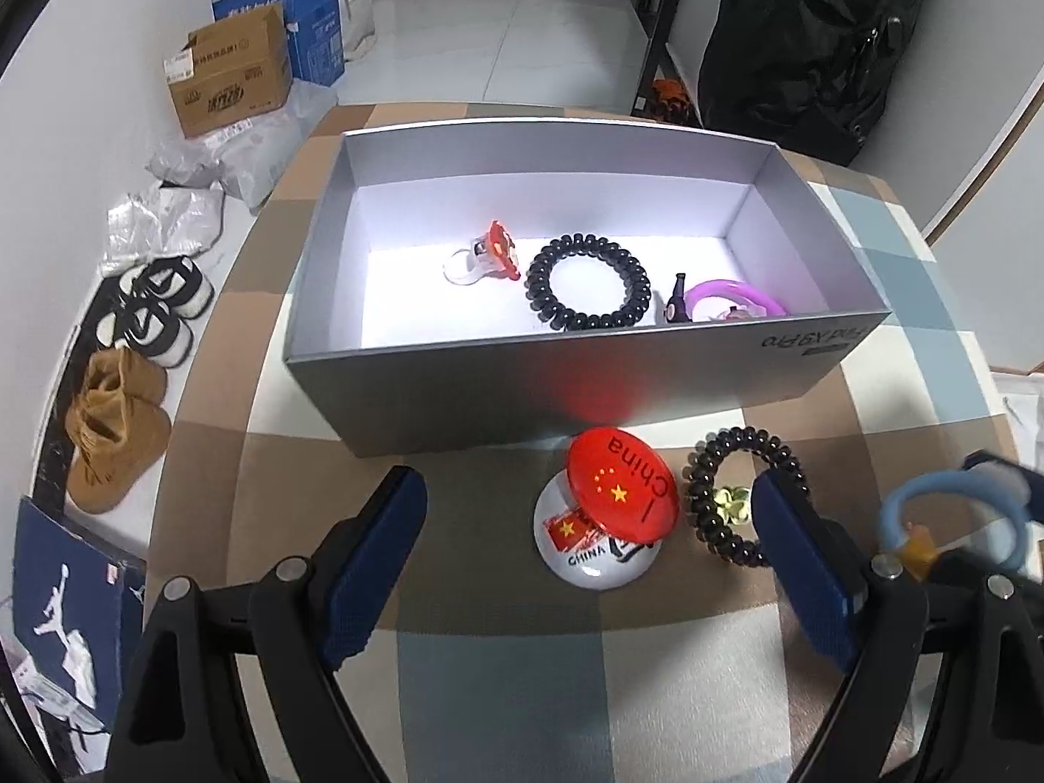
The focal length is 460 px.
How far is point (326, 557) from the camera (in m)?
0.069
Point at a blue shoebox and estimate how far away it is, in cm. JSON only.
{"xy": [311, 15], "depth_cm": 71.8}
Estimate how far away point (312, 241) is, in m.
0.104
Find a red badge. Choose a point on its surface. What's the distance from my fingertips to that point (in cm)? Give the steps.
Where the fingertips would meet: at (585, 475), depth ≈ 13.1 cm
Red badge: at (622, 484), depth ≈ 13.4 cm
Forward = object depth − fingertip depth = 13.4 − 13.1 = 0.3 cm
Right of the fingertips ≈ 1.1 cm
Down from the fingertips ≈ 0.4 cm
Straight-line distance = √(forward² + right² + down²) = √(0.3² + 1.1² + 0.4²) = 1.2 cm
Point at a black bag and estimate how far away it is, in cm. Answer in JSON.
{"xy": [806, 45], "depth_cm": 34.4}
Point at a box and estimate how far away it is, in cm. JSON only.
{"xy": [409, 361], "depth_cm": 9.6}
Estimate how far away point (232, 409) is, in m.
0.133
